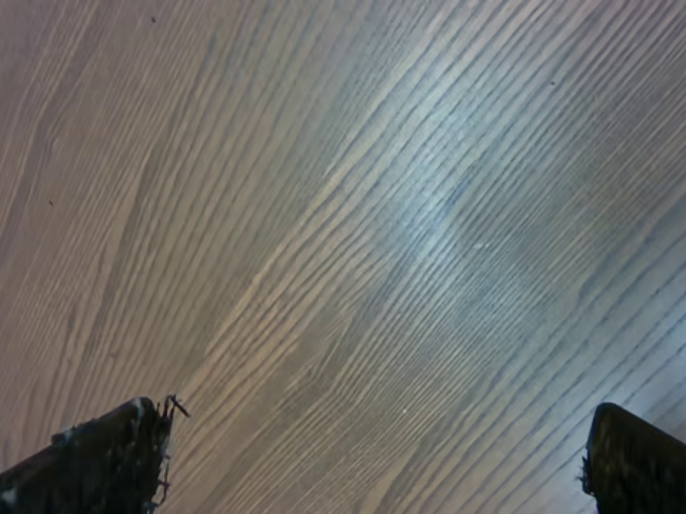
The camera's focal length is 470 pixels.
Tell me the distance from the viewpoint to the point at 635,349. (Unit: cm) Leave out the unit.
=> 25.4
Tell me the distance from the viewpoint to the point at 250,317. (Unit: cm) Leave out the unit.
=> 35.0
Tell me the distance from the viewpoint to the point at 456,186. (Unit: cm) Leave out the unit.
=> 27.5
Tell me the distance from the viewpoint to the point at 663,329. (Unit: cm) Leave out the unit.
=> 24.6
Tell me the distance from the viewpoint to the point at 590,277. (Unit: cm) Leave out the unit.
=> 25.6
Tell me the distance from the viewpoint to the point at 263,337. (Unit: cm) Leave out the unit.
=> 35.0
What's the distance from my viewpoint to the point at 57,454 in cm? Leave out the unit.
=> 7.3
